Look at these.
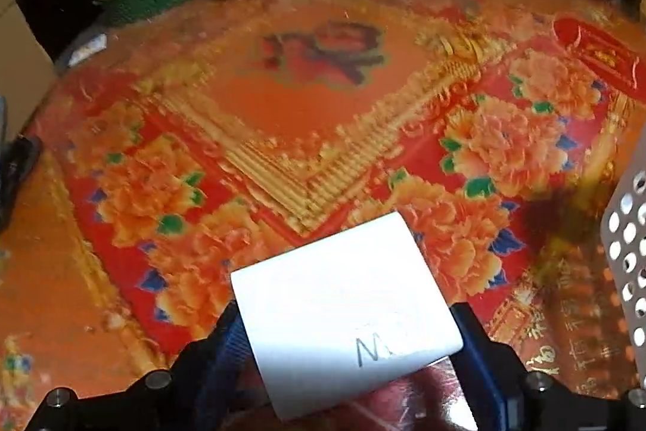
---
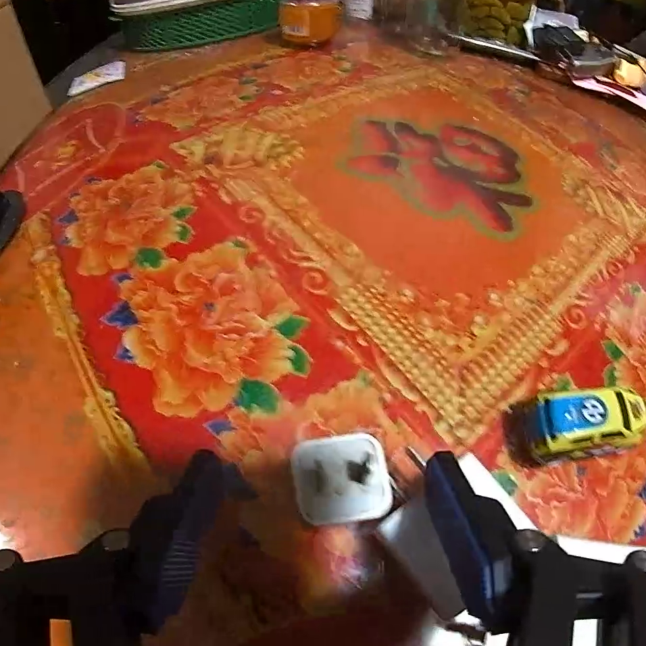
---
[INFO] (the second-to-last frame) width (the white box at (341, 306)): 57 millimeters.
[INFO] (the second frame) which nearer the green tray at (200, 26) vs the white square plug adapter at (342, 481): The white square plug adapter.
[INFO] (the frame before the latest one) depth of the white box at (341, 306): 101 millimeters.
